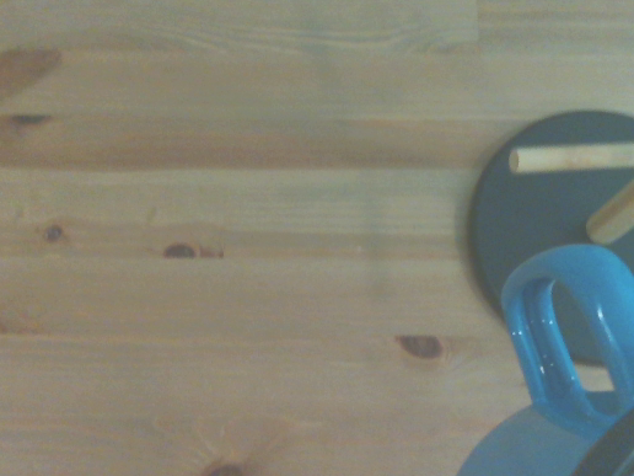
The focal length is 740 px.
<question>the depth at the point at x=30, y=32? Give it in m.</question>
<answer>approximately 0.513 meters</answer>
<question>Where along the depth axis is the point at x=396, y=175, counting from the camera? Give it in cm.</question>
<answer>approximately 48.0 centimeters</answer>
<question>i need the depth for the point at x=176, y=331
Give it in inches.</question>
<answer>approximately 17.8 inches</answer>
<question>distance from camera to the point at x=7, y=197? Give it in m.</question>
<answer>approximately 0.478 meters</answer>
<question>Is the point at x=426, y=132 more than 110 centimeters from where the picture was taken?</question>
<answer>no</answer>
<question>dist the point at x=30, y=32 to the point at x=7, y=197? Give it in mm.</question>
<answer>approximately 120 millimeters</answer>
